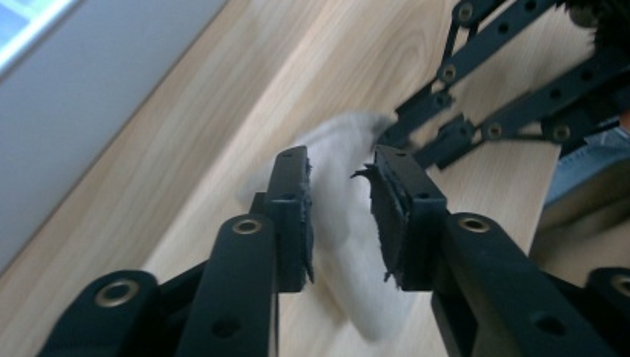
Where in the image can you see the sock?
(338, 226)

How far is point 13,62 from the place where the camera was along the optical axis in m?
0.083

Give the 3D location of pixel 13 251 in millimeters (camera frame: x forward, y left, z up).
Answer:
(132, 119, -29)

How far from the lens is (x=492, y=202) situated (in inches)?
7.60

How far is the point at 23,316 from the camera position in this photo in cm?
13.5

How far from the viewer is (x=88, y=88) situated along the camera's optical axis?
115mm

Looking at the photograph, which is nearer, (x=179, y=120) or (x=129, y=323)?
(x=129, y=323)

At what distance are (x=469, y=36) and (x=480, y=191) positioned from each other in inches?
3.70

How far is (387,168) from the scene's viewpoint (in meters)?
0.100

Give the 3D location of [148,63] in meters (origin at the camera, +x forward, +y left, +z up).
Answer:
(0.143, 0.071, 0.049)

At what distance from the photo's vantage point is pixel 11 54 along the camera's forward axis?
0.267ft

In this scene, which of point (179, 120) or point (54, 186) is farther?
point (179, 120)

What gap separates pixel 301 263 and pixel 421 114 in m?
0.089

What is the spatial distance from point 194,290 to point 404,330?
12.8cm

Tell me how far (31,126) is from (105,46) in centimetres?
3.4

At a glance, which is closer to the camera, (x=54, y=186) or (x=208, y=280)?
(x=208, y=280)

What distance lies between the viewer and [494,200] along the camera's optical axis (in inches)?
7.62

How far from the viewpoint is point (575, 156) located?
266 millimetres
